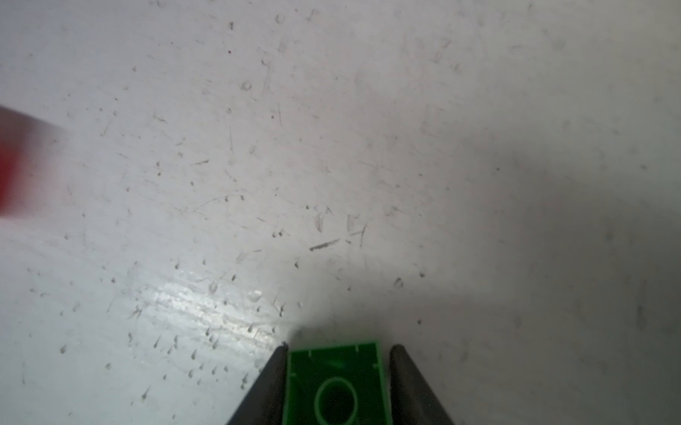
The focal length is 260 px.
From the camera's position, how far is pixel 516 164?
0.326 feet

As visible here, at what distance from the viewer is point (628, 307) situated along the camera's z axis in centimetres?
9.6

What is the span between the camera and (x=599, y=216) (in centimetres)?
9.8

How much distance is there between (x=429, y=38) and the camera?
0.102 m

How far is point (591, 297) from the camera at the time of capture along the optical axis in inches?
3.79

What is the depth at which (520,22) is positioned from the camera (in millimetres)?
102

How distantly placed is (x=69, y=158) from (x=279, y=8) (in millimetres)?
102

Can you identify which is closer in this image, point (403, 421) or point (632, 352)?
point (403, 421)

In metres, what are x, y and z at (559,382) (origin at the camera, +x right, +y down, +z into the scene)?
(0.081, 0.059, 0.095)

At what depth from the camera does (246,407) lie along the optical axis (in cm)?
6.6

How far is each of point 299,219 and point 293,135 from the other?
31mm

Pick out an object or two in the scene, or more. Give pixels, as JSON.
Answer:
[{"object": "green lego", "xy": [335, 386]}]

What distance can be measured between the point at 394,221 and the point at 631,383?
0.336 feet

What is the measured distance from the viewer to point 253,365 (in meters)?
0.098

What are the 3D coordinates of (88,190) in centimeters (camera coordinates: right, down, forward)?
(-10.0, -0.8, 10.2)

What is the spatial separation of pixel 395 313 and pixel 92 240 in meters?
0.121

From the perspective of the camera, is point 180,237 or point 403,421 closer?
point 403,421
